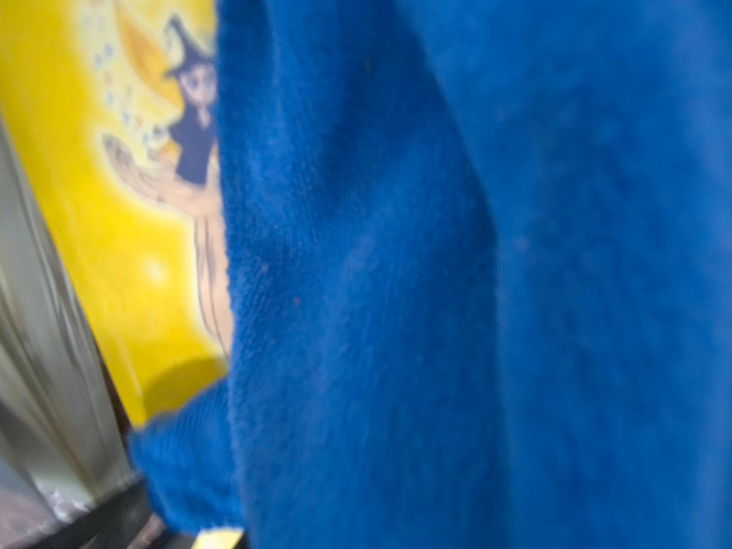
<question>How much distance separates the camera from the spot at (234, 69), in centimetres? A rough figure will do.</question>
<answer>7 cm</answer>
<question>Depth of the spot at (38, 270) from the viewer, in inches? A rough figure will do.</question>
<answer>4 in</answer>
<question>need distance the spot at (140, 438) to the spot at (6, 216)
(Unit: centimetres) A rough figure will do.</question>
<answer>7 cm</answer>
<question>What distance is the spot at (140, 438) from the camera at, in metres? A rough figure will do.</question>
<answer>0.11 m</answer>
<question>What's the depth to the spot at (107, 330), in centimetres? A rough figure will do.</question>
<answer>10 cm</answer>
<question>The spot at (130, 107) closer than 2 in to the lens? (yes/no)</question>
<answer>no</answer>
